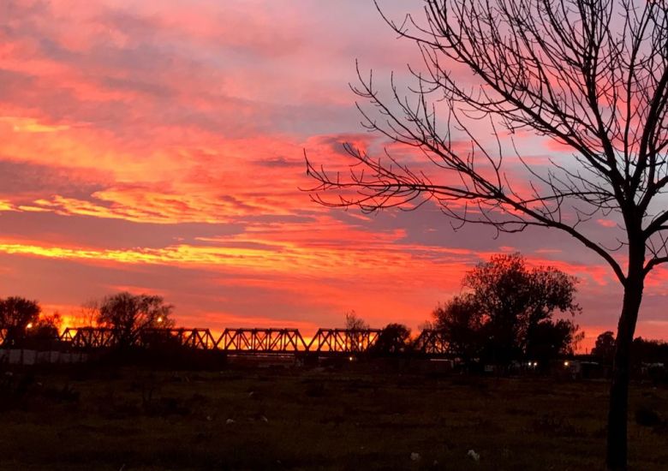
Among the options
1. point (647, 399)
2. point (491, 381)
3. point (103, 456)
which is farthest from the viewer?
point (491, 381)

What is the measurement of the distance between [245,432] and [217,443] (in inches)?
83.4

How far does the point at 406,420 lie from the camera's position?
22.6 metres

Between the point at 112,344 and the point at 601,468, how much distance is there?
68.9 m

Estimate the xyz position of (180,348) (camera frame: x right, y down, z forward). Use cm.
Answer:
(-1596, 1169, 7894)

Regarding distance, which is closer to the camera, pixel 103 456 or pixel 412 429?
pixel 103 456

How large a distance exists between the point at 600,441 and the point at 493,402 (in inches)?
526

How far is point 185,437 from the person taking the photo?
56.6ft

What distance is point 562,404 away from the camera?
107ft

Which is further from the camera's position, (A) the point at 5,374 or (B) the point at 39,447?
(A) the point at 5,374

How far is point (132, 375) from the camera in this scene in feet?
160

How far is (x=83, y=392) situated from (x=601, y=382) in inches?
1966

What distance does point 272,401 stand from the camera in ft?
96.3

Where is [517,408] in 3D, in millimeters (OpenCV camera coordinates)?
(7074, 6645, 29281)

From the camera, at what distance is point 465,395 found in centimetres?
3794

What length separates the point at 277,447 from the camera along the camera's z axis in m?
15.9

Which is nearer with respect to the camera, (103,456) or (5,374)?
(103,456)

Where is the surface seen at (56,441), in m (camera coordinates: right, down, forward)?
(-5.94, 4.42, 16.31)

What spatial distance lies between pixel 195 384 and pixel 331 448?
26967mm

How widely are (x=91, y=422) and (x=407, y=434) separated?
831 cm

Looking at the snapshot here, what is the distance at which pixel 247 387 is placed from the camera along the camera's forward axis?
39562mm

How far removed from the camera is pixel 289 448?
52.4 ft

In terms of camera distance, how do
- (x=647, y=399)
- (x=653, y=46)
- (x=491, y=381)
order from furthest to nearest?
(x=491, y=381)
(x=647, y=399)
(x=653, y=46)
